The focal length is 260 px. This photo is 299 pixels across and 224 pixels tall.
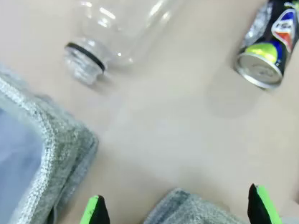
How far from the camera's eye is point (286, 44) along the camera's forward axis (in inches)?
8.96

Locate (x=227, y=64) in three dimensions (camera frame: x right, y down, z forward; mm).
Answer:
(83, -52, 271)

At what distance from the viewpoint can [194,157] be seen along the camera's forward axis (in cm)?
25.2

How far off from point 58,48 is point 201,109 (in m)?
0.164

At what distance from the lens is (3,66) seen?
0.259 metres

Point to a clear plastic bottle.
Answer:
(132, 5)

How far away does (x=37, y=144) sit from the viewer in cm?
23.6

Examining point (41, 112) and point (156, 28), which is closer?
point (41, 112)

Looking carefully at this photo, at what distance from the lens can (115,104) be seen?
257 millimetres

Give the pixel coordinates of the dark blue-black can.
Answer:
(272, 34)

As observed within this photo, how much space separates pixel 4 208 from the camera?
8.87 inches

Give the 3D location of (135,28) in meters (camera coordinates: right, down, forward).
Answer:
(-0.016, -0.090, 0.273)

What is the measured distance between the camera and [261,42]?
231 mm

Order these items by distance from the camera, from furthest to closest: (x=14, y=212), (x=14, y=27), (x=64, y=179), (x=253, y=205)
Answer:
1. (x=14, y=27)
2. (x=14, y=212)
3. (x=64, y=179)
4. (x=253, y=205)

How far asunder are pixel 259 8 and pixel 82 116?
0.243 m

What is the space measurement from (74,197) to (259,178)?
0.621ft

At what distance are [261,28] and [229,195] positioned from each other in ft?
0.577

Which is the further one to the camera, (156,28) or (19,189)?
(156,28)

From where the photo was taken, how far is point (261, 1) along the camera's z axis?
0.290 metres
